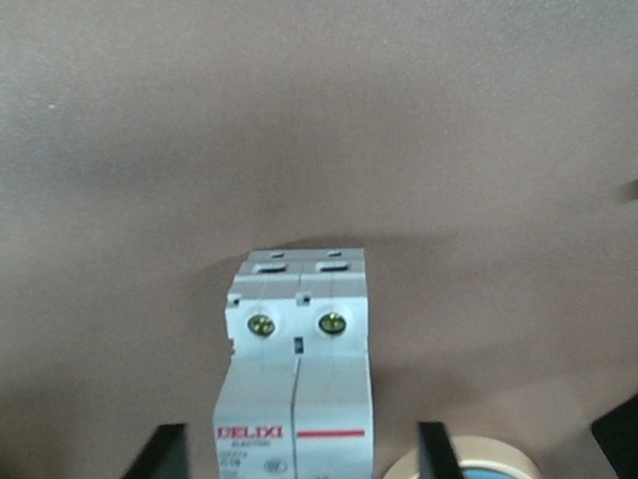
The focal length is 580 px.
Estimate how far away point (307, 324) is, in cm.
14.5
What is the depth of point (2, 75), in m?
0.167
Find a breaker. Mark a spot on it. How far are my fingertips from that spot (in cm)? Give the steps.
Where the fingertips would meet: at (300, 446), depth ~ 16.4 cm
Breaker: at (298, 399), depth ~ 13.4 cm
Ahead = object depth - fingertip depth = 13.4 - 16.4 = -3.0 cm
Right of the fingertips ~ 0.1 cm
Down from the fingertips ~ -2.2 cm
Total distance = sqrt(ahead**2 + right**2 + down**2) = sqrt((-3.0)**2 + 0.1**2 + (-2.2)**2) = 3.7 cm
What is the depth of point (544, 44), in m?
0.161
